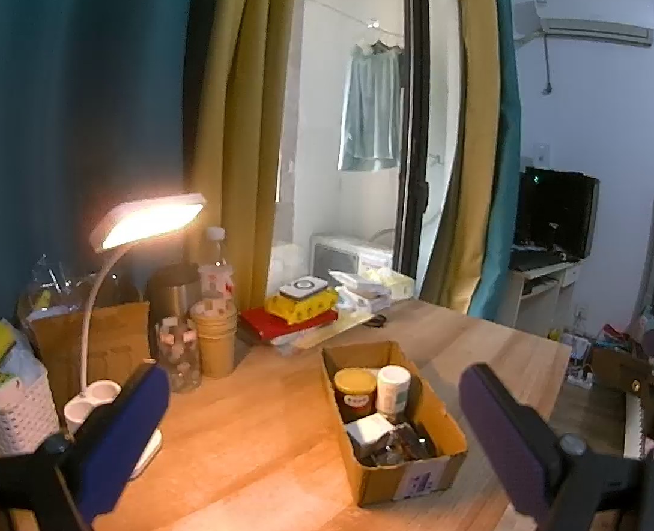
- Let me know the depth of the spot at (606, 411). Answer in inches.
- ~57.6 inches
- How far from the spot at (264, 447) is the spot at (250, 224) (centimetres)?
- ~41.4 centimetres
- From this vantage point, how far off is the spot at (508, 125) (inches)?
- ~47.2 inches
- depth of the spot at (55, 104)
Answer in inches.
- ~14.7 inches
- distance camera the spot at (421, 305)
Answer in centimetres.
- ~90.7 centimetres
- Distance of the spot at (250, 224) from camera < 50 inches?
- yes
